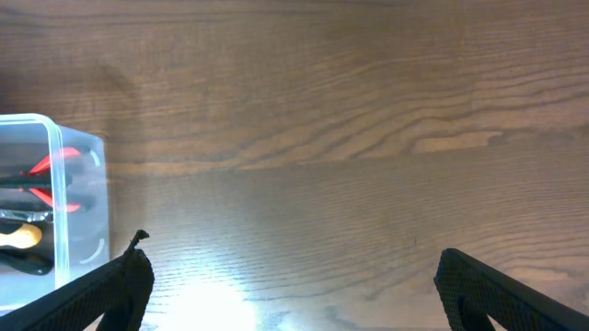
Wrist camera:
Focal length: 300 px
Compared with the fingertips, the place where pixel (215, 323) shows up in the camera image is lower.
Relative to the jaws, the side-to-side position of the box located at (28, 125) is 25.0 centimeters left.
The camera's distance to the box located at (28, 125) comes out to 27.9 centimeters.
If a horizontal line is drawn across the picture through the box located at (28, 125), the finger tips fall below it.
